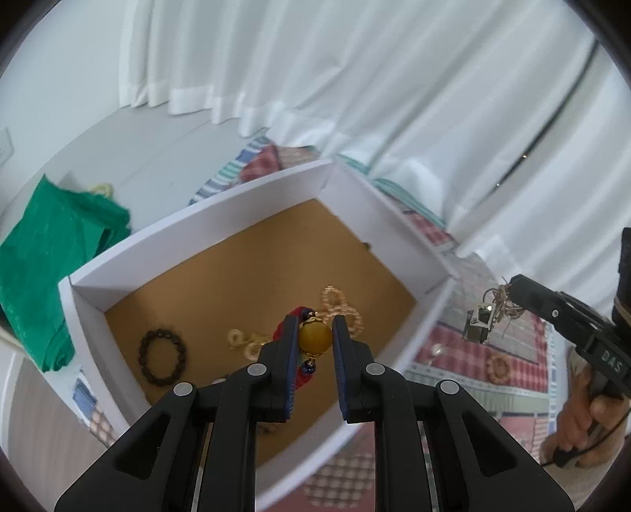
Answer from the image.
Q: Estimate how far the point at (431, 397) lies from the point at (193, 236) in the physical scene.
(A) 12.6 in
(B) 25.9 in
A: (A) 12.6 in
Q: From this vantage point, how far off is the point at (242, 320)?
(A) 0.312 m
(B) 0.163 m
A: (A) 0.312 m
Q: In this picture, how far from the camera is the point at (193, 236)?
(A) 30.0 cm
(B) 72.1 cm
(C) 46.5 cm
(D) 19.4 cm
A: (A) 30.0 cm
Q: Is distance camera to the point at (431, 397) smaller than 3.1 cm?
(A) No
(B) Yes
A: (A) No
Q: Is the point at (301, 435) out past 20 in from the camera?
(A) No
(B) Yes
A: (A) No
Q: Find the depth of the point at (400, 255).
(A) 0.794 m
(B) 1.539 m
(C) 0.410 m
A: (C) 0.410 m
